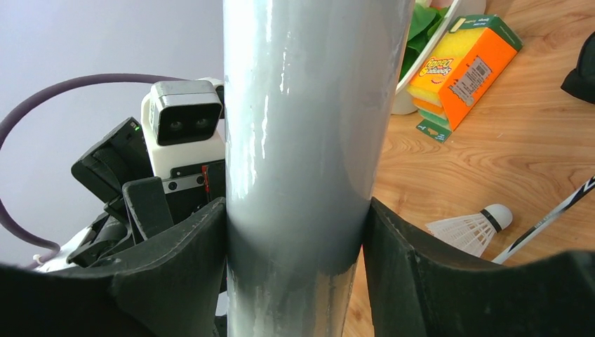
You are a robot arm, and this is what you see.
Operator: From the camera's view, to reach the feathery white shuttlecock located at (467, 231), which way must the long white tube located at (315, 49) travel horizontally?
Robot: right
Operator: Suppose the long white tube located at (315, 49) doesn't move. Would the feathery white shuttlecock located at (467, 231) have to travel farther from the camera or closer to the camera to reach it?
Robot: closer
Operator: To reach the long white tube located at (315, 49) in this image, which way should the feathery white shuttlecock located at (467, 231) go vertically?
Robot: up
